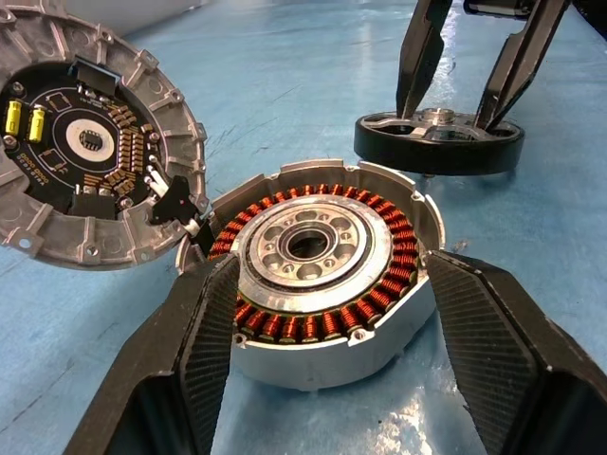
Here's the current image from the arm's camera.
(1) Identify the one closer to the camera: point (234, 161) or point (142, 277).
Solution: The closer one is point (142, 277).
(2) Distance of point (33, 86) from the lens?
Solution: That's 11.5 cm.
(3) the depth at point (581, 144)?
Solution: About 19.8 cm from the camera.
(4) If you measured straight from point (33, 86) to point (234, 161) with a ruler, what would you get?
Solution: Looks like 13.6 cm.
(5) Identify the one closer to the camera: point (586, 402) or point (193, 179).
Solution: Point (586, 402), I think.
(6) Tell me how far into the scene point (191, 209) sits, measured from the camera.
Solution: I'd say 14.5 cm.
